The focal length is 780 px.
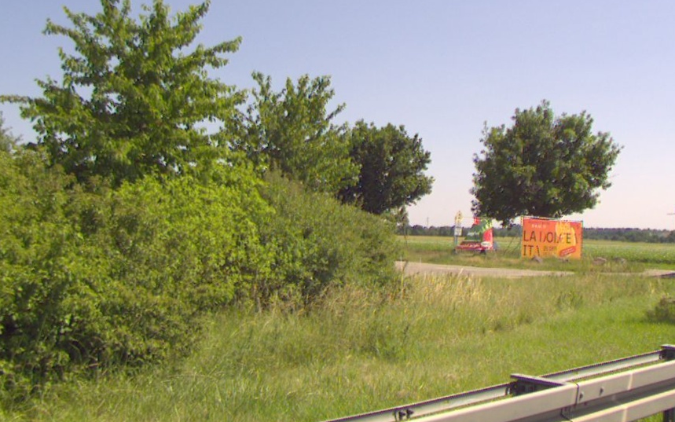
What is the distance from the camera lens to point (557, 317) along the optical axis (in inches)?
659

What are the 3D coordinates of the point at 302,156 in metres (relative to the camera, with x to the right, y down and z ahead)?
(-1.01, -1.46, 22.08)

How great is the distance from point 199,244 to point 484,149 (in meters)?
50.0

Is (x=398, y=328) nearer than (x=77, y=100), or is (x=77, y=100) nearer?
(x=398, y=328)

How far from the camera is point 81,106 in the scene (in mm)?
12753

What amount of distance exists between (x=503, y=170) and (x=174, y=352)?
56.5 meters

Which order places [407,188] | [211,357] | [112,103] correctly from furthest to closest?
[407,188] > [112,103] > [211,357]

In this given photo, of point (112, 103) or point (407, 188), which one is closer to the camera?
point (112, 103)

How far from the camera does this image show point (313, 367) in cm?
937

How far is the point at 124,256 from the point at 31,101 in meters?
5.64

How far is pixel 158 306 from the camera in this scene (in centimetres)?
809

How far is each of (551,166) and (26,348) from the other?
176 feet

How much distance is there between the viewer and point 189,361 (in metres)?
8.50

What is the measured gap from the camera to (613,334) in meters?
12.8

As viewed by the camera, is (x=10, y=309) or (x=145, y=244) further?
(x=145, y=244)

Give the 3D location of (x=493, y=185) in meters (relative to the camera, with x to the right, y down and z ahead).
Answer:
(11.46, -1.82, 58.47)

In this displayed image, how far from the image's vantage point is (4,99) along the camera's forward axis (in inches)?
519

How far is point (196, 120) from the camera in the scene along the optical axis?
14255 millimetres

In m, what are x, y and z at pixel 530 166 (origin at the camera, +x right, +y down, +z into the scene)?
(13.55, -2.97, 56.27)

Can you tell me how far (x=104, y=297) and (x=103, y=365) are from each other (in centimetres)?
67

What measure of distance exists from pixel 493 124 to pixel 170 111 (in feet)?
173

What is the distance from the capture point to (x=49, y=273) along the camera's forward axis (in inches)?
290

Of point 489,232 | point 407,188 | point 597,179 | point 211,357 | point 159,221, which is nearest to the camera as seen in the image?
point 211,357
